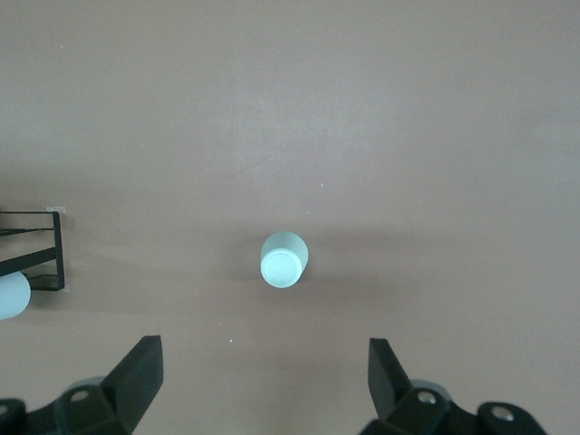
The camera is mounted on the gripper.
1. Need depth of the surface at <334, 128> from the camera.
20.9 inches
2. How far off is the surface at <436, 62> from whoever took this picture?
20.1 inches
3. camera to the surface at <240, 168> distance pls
21.5 inches
